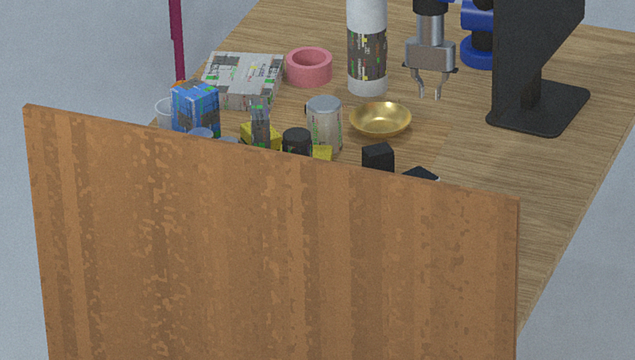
From the viewpoint of this photo, the block @ [378, 157] is 4.7 m away.
In camera coordinates, the surface at [304, 141] has a depth of 4.6 m.
The can @ [325, 121] lies at roughly 4.7 m from the camera.
The straight-line distance between the can @ [325, 121] and the bowl @ [380, 118] is 0.2 m.
The surface at [211, 75] appears at a camera distance of 5.0 m.
The direct distance between the block @ [378, 157] and the surface at [387, 125] works out to 0.2 m.
The bowl @ [380, 118] has a depth from the camera of 4.9 m.
